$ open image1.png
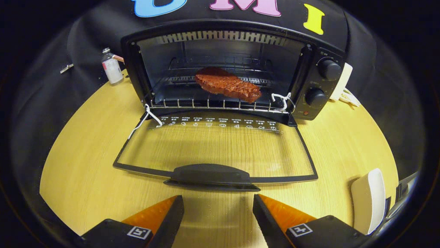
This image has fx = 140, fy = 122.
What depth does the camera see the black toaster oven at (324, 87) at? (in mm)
177 mm.
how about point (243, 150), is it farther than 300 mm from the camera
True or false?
False.
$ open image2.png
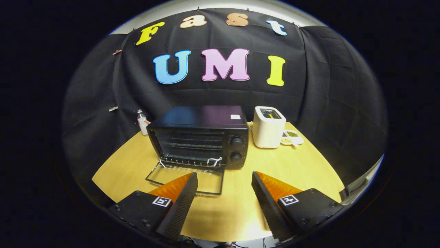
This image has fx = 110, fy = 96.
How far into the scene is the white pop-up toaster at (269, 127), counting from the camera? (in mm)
439 mm.
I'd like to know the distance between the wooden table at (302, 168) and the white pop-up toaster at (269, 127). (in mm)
251 mm.
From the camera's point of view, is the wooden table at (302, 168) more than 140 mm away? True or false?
True.
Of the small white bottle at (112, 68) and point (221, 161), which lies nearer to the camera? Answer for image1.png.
Point (221, 161).
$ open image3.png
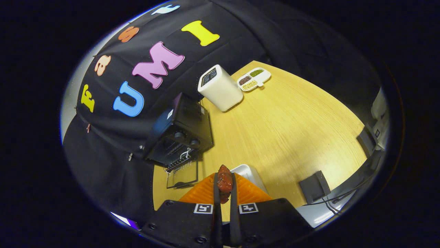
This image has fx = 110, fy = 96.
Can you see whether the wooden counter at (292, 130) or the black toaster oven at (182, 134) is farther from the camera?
The black toaster oven.
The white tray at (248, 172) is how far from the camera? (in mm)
244 mm.
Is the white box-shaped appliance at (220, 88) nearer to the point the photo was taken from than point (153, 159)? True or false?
True.
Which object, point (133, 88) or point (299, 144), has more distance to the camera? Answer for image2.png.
Point (133, 88).
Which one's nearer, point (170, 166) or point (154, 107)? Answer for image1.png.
Point (170, 166).
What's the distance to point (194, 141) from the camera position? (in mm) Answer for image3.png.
376 mm.
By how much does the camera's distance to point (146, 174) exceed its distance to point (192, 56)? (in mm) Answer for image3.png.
188 mm.
